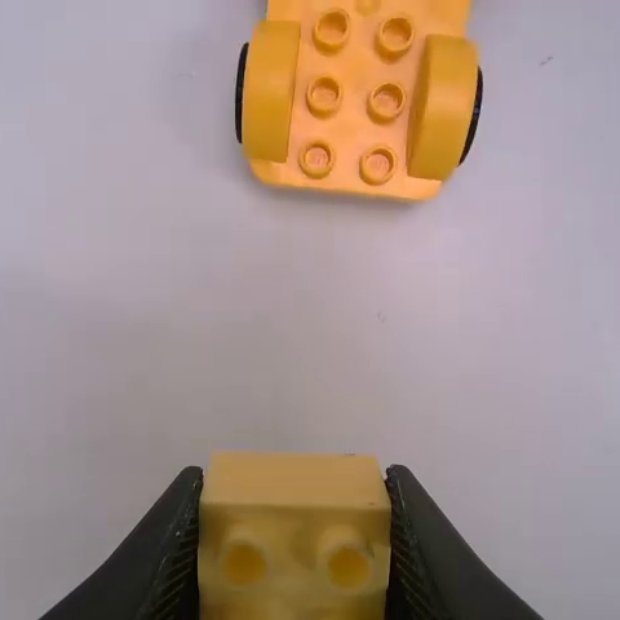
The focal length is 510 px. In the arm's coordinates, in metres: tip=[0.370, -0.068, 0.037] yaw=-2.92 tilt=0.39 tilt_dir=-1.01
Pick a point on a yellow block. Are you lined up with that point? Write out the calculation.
Yellow block: at (295, 532)
Spot straight below the gripper: (286, 497)
Error right in the picture ≈ 0.003 m
Error up in the picture ≈ -0.001 m
Picture right, in the arm's axes = (cos(yaw), sin(yaw)) = (cos(-2.92), sin(-2.92)) = (-0.976, -0.220)
Picture up, in the arm's axes = (-sin(yaw), cos(yaw)) = (0.220, -0.976)
Move = error right · picture right + error up · picture up = 0.003 · (-0.976, -0.220) + (-0.001) · (0.220, -0.976) = (-0.003, 0.000) m
New position = tip + move = (0.370, -0.068) + (-0.003, 0.000) = (0.367, -0.068) m
Distance to move = √((-0.003)² + 0.000²) = 0.003 m
Lined up (within 0.02 m)? 0.003 < 0.02, so yes
